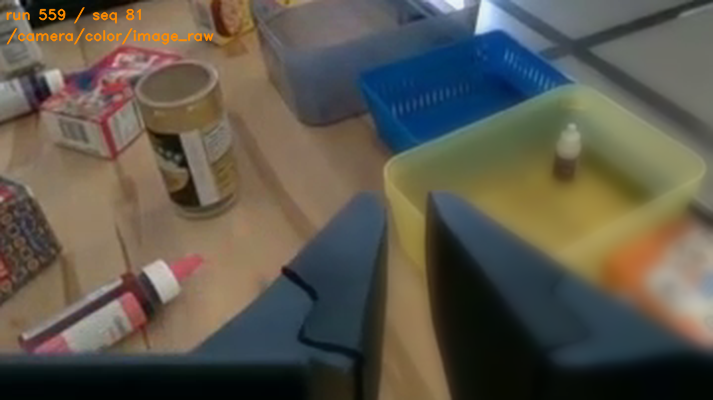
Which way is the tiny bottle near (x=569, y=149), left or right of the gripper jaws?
Right.
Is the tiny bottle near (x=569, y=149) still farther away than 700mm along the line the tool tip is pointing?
No.
